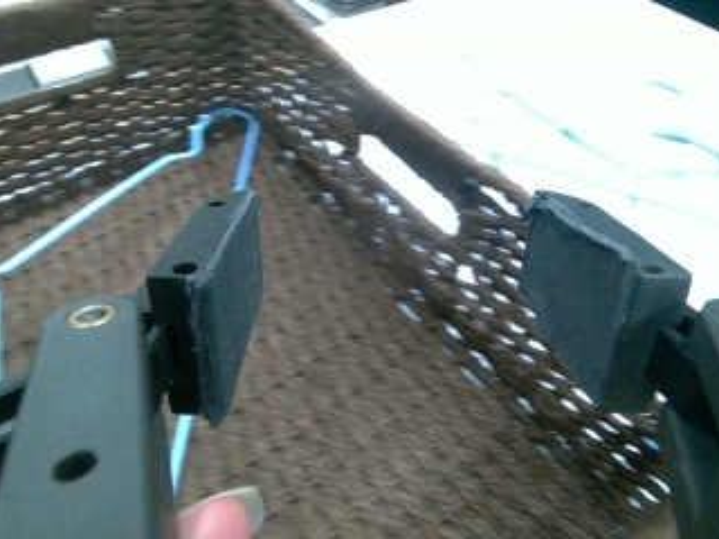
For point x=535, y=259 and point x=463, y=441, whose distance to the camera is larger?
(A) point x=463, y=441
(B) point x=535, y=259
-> (A)
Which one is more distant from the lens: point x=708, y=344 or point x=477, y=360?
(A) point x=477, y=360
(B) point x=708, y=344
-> (A)
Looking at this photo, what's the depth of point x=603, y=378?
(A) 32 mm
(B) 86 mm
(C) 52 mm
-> (B)
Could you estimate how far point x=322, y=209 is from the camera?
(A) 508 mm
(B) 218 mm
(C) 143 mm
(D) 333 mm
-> (D)
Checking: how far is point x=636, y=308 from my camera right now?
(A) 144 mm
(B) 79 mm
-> (B)
